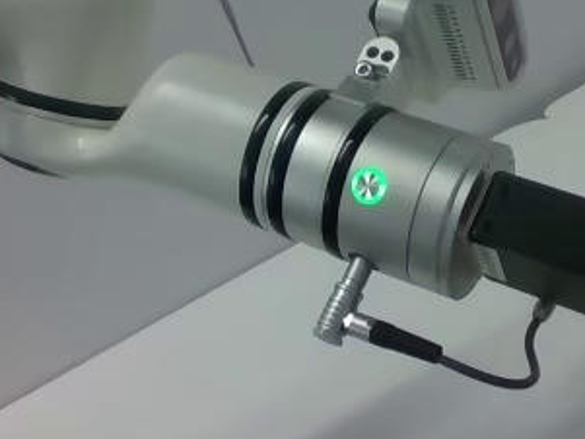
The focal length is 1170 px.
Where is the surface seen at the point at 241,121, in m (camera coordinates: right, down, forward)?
(-0.020, -0.038, 0.460)

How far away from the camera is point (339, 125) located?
44.7 cm

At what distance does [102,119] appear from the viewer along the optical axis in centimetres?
49.7

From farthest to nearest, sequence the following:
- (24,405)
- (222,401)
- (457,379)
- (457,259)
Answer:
(24,405) > (222,401) > (457,379) > (457,259)

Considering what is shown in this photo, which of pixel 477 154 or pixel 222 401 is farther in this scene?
pixel 222 401

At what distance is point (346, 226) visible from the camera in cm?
44.0

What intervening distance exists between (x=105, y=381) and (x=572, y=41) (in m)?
0.49

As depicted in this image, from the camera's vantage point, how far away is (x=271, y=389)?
2.277 ft

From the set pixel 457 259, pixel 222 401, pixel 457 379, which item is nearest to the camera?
pixel 457 259

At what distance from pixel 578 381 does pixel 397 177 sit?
0.560 feet

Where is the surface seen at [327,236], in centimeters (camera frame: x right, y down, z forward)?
(1.3, 0.6, 44.7)

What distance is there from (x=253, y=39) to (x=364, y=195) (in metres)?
0.49

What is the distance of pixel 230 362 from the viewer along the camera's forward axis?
76.2 centimetres

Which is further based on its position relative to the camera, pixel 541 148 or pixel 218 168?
pixel 541 148

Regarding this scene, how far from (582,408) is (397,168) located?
16.1cm

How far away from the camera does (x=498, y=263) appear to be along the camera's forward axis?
0.43 m

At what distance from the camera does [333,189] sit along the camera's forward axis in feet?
1.44

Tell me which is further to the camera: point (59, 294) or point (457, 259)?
point (59, 294)

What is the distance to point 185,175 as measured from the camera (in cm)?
47.2

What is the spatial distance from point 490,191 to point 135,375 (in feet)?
1.45

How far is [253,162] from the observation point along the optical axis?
0.45 meters

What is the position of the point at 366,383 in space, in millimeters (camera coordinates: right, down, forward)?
(40, 88, 645)

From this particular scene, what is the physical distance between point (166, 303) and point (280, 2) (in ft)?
0.82
